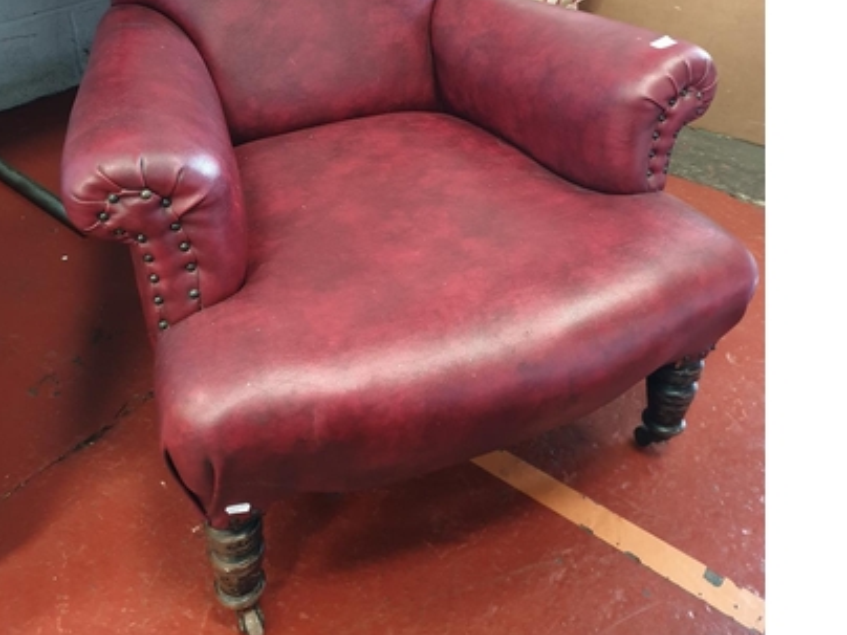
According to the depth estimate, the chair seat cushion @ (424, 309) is 1.34 m from the camera.
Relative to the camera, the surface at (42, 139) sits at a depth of 2.33 m.
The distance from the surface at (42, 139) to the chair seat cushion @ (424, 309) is 1.23 m.
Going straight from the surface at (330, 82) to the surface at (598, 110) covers 0.40 m.
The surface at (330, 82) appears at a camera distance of 1.70 m.
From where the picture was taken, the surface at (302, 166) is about 1.58 m away.
